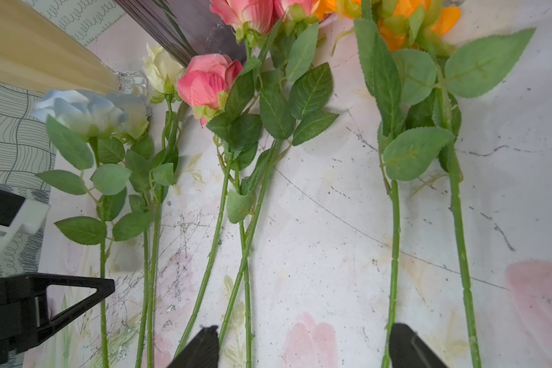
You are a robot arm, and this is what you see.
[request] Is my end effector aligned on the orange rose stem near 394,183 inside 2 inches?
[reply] No.
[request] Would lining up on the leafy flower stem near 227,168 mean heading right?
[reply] No.
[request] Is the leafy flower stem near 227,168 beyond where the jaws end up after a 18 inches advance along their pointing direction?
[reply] No.
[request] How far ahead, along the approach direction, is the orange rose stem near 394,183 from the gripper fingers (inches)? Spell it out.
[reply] Four inches.
